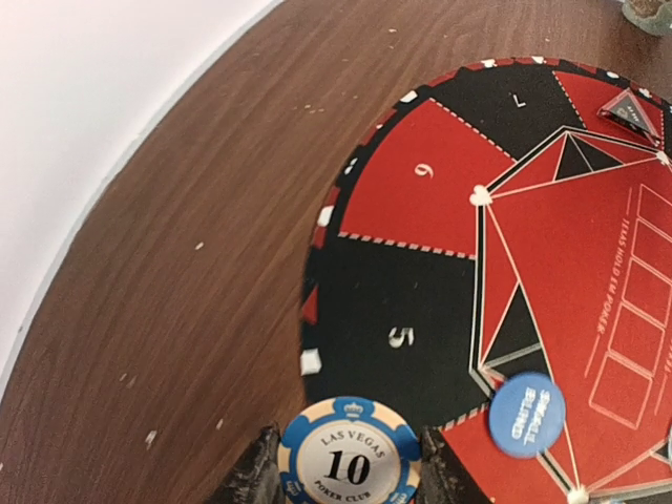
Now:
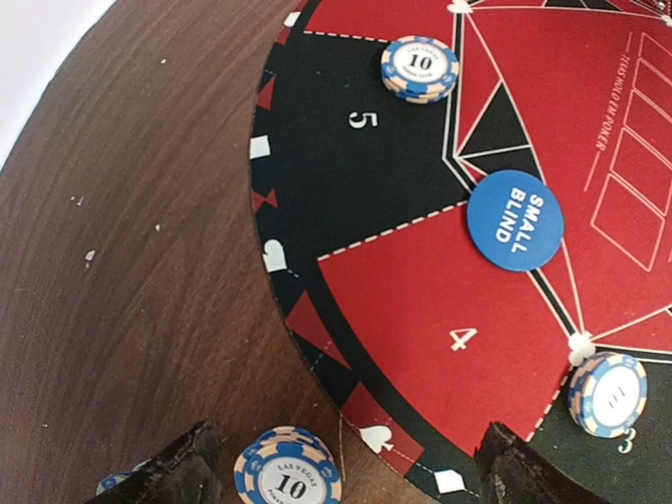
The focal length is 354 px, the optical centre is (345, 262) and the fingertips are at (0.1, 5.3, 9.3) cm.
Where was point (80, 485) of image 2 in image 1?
out of view
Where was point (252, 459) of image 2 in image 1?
out of view
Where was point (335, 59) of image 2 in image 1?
[372, 268]
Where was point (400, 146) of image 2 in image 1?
[434, 362]
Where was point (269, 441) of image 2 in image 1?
out of view
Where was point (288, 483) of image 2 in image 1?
out of view
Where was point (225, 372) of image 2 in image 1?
out of view
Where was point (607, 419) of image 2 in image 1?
out of view
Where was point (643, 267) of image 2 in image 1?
[631, 426]
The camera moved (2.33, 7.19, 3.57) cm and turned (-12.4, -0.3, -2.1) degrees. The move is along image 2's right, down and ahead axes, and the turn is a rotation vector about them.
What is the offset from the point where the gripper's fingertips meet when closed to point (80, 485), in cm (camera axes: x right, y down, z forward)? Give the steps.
In image 1: out of view, so can't triangulate
Estimated depth ≈ 15.6 cm
Right of the camera ≈ -17.6 cm
Down from the camera ≈ 14.8 cm
From the fingertips = (right, down, depth) - fingertips = (-17.6, 14.8, 15.6) - (0.1, 5.3, 9.3) = (-17.7, 9.5, 6.3) cm
Would the fingertips close on that exact spot? no
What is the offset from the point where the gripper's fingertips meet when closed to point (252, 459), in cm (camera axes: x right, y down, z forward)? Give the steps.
In image 1: out of view, so can't triangulate
Estimated depth ≈ 12.5 cm
Right of the camera ≈ -3.8 cm
Down from the camera ≈ 8.0 cm
From the fingertips = (right, down, depth) - fingertips = (-3.8, 8.0, 12.5) - (0.1, 5.3, 9.3) = (-3.9, 2.7, 3.2) cm
Would the fingertips close on that exact spot? no
